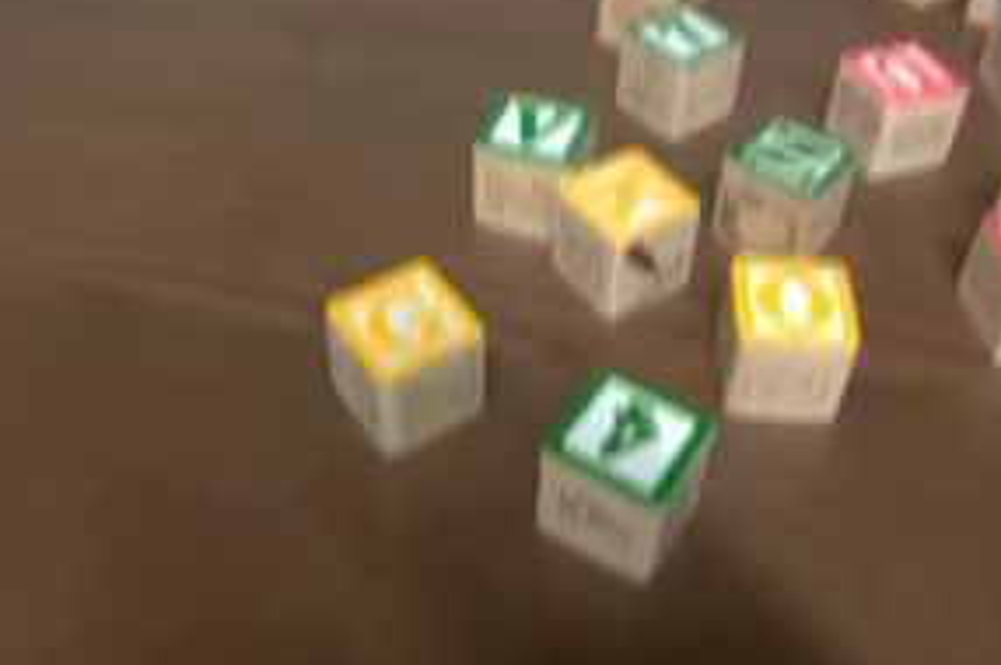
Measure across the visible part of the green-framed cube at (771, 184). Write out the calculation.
Physical span ≈ 3.5 cm
Edges: (723, 176), (844, 196)
Span in the image = √((844 − 723)² + (196 − 176)²) = 123 px
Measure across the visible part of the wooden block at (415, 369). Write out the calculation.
Physical span ≈ 4.1 cm
Edges: (371, 281), (445, 428)
Span in the image = √((445 − 371)² + (428 − 281)²) = 165 px
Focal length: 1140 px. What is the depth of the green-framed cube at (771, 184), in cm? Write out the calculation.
Distance = focal length × physical span ÷ span in the image = 1140 × 3.5 ÷ 123 = 32.4 cm
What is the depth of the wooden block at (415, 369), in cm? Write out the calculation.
Distance = focal length × physical span ÷ span in the image = 1140 × 4.1 ÷ 165 = 28.3 cm
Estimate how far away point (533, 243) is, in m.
0.344
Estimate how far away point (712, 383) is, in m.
0.305
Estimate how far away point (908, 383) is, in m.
0.305
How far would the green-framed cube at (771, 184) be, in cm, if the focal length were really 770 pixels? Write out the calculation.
Distance = focal length × physical span ÷ span in the image = 770 × 3.5 ÷ 123 = 21.9 cm
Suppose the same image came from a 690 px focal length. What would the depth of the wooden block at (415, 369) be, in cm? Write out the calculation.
Distance = focal length × physical span ÷ span in the image = 690 × 4.1 ÷ 165 = 17.1 cm
